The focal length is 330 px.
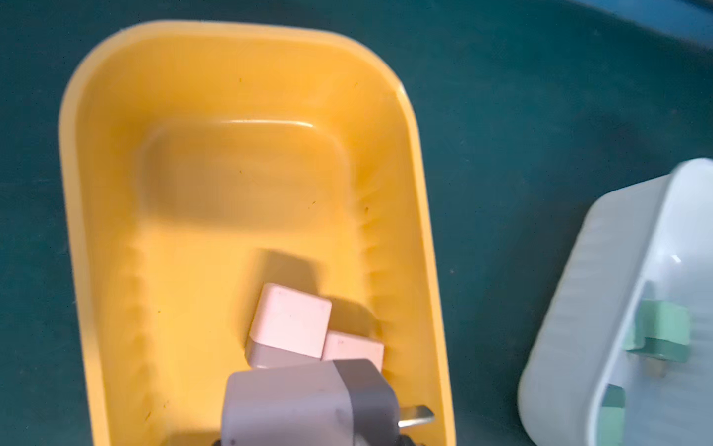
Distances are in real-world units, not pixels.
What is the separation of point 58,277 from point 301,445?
0.575 feet

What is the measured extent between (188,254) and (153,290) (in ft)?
0.088

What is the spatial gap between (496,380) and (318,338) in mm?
161

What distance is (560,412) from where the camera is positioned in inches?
9.03

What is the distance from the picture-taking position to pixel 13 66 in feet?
0.532

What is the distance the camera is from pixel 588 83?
33.9 cm

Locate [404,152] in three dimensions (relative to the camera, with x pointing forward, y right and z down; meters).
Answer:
(0.185, 0.024, -0.034)

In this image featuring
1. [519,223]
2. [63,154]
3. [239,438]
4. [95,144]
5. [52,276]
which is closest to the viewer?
[239,438]

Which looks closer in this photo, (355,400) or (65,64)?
(355,400)

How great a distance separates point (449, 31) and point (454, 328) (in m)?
0.216

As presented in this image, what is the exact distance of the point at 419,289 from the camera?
0.182 meters

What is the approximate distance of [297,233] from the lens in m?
0.212

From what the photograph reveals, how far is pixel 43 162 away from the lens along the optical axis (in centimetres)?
16.3

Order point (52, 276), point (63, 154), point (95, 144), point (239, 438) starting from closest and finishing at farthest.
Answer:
point (239, 438)
point (63, 154)
point (95, 144)
point (52, 276)

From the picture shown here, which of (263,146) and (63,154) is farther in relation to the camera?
(263,146)

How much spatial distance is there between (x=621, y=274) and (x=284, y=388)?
0.263m

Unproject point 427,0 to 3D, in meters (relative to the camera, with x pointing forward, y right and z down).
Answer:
(0.277, 0.052, -0.159)

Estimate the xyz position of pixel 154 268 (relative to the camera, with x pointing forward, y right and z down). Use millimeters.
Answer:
(177, -117, 25)

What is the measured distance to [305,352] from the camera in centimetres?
18.3

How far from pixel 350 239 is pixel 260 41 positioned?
12.1 centimetres

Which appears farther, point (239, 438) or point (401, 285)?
point (401, 285)

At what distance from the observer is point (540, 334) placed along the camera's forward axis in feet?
0.919

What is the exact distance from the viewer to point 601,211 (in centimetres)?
30.7
